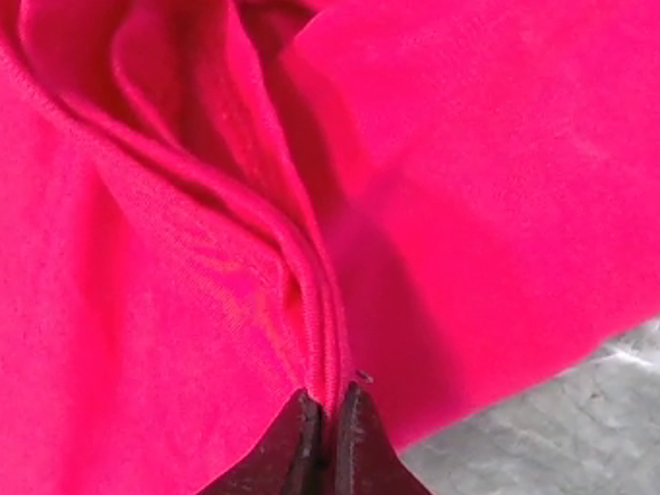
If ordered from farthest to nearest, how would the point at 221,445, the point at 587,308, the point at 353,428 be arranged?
the point at 221,445
the point at 587,308
the point at 353,428

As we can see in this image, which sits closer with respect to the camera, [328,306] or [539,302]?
[328,306]

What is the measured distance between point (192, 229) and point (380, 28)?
6.0 centimetres

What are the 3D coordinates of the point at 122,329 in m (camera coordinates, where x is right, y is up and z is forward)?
(-0.056, -0.023, 0.208)

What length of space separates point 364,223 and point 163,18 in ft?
0.208

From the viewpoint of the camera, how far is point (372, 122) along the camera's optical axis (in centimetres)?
17.4

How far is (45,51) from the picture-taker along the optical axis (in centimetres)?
15.6

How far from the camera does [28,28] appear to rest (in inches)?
5.96

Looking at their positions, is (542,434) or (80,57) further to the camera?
(542,434)

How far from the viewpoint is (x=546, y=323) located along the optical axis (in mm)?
178

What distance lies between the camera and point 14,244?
0.210 meters

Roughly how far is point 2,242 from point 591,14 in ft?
0.522

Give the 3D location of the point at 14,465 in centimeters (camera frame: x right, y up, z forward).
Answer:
(-9.2, -6.4, 22.1)

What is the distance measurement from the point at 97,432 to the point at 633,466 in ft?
0.480

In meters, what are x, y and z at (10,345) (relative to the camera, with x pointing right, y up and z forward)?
(-0.089, -0.028, 0.214)

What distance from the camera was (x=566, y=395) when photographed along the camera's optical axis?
0.189m

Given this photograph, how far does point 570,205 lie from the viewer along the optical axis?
172mm

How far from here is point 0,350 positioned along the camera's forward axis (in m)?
0.215

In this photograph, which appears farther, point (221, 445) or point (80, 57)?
point (221, 445)

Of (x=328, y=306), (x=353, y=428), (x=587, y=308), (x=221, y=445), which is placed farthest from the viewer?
(x=221, y=445)

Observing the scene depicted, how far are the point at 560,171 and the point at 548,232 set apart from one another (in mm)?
14

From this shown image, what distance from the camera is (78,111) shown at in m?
0.158
